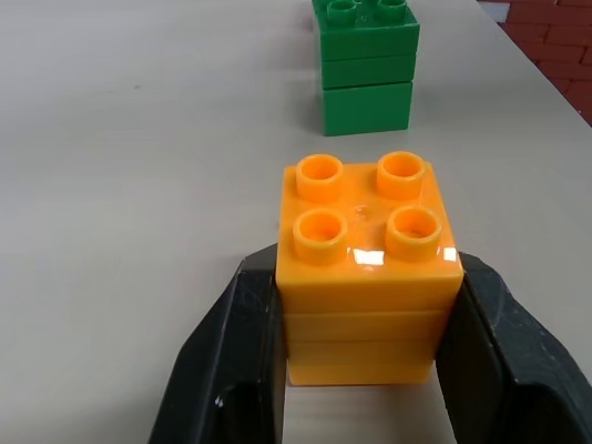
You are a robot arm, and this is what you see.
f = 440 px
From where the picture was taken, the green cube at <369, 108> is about 15 cm away.
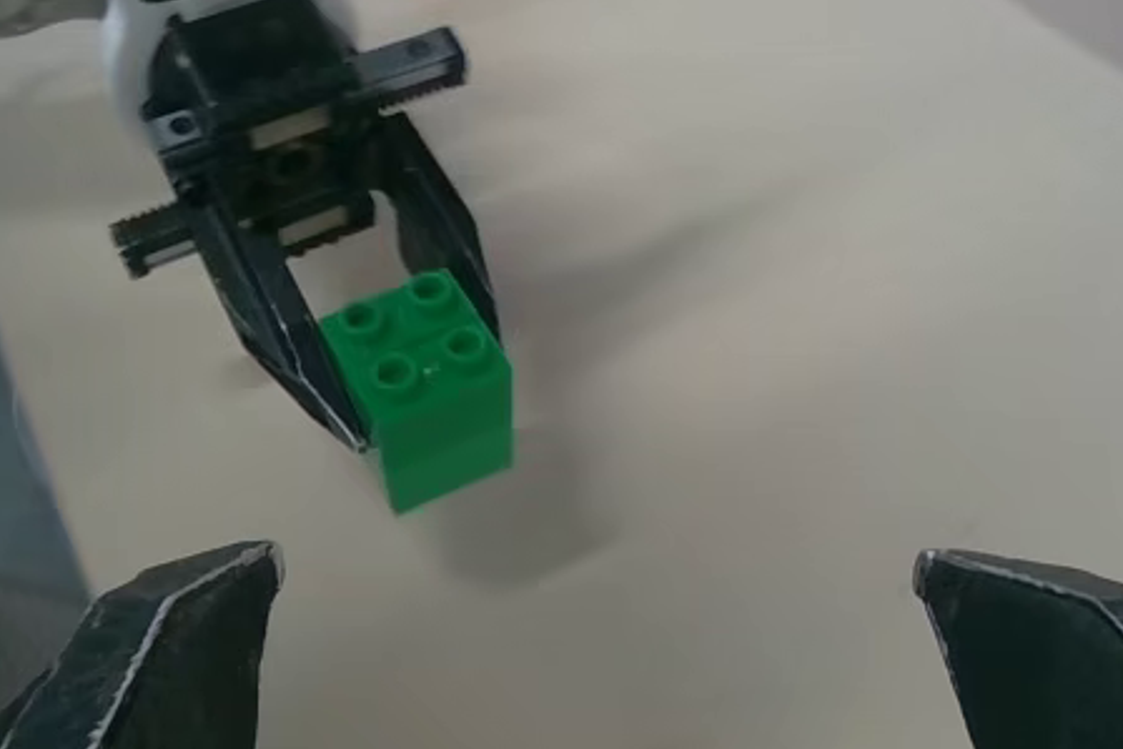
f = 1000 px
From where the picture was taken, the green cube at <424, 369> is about 21 cm away.
